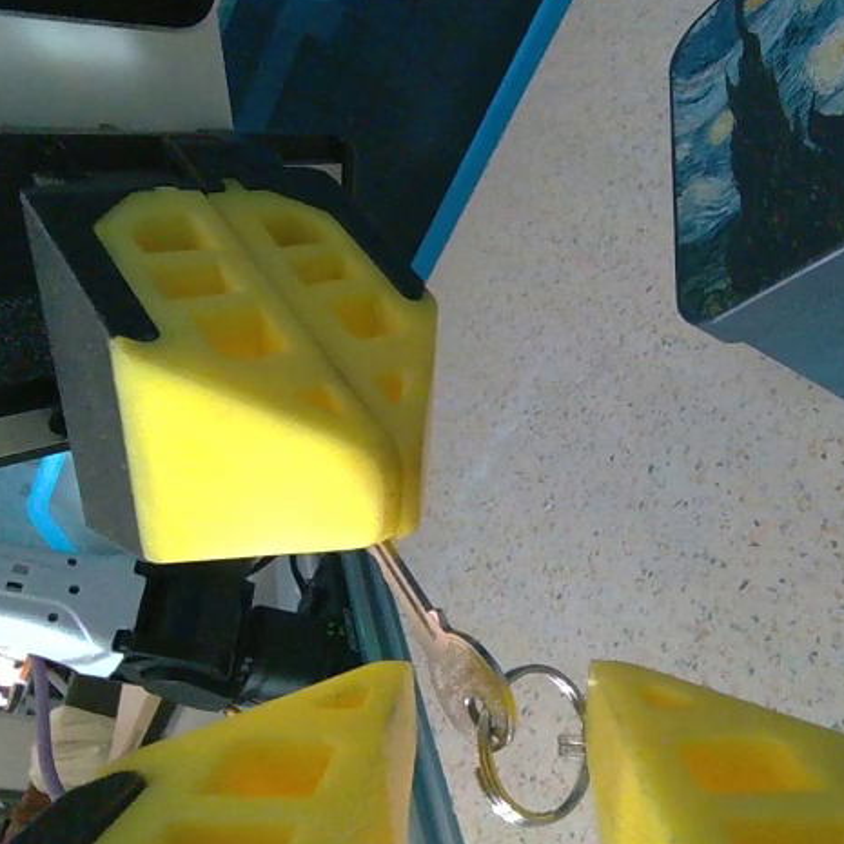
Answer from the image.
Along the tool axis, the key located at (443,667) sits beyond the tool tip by 0.005 metres.
